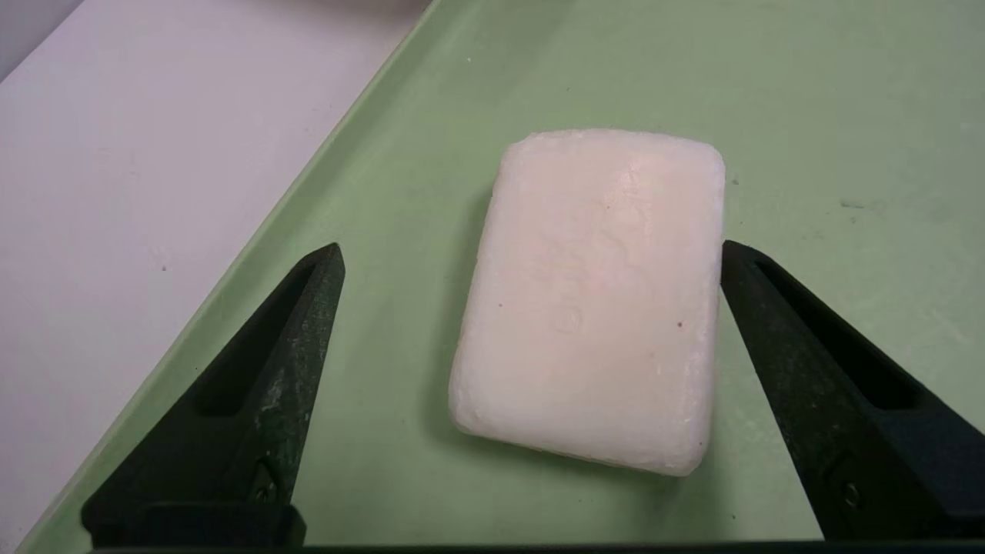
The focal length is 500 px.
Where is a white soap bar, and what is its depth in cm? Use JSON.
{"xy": [582, 372], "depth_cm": 10.9}
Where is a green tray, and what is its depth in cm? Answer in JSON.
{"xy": [829, 89], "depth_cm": 16.3}
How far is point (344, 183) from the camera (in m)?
0.172
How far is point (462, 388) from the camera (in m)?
0.114
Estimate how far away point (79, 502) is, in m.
0.140
